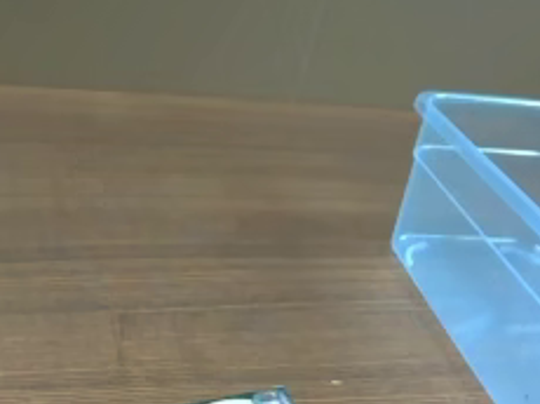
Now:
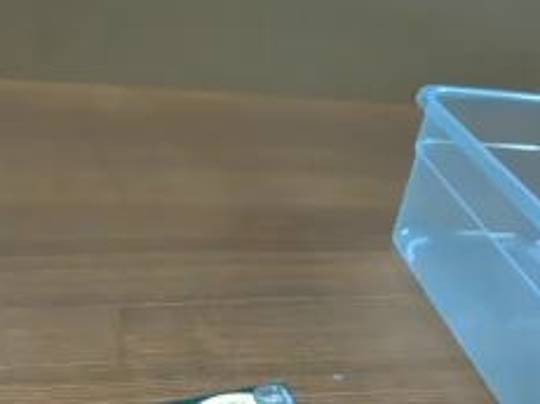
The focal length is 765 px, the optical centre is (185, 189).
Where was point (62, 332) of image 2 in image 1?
[61, 338]
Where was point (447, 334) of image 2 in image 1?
[445, 340]
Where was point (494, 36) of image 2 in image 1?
[491, 42]
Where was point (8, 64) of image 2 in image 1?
[7, 71]
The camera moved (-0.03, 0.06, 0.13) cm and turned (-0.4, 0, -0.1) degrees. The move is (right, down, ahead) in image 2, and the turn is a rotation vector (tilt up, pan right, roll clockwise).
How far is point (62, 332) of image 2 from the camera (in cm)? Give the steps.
Match in image 1: (61, 338)
Lens distortion: small
With the camera's turn undone = (61, 338) rotated by (0.4, 0, 0.1) degrees = (61, 332)
Parallax in x = 61 - 62 = -1 px, too small to triangulate
Depth: about 36.2 cm
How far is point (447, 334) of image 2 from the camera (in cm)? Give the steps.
Match in image 1: (445, 340)
Lens distortion: small
With the camera's turn undone = (445, 340) rotated by (0.4, 0, 0.1) degrees = (444, 335)
Parallax in x = 444 - 447 = -3 px, too small to triangulate
Depth: about 40.6 cm
